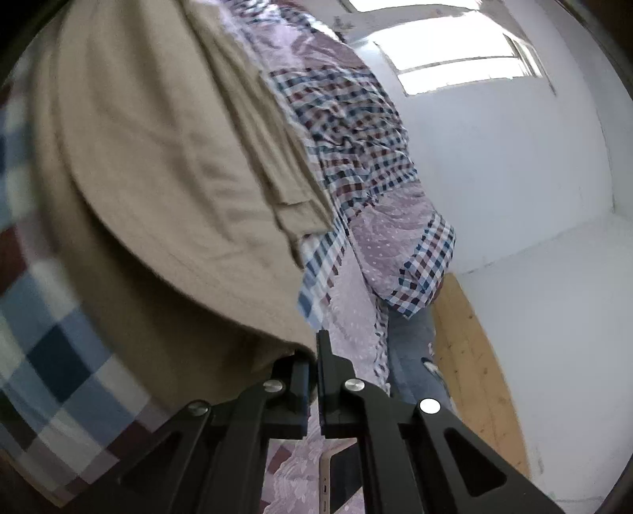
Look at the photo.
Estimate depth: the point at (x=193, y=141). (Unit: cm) That's 14.6 centimeters.
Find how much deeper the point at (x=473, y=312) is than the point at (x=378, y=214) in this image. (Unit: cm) 23.6 centimeters.
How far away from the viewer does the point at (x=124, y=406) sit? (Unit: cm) Roughly 6.8 centimeters.
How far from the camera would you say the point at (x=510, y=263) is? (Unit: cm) Approximately 120.9 centimeters.
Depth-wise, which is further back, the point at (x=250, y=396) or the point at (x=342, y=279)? The point at (x=342, y=279) is further away.
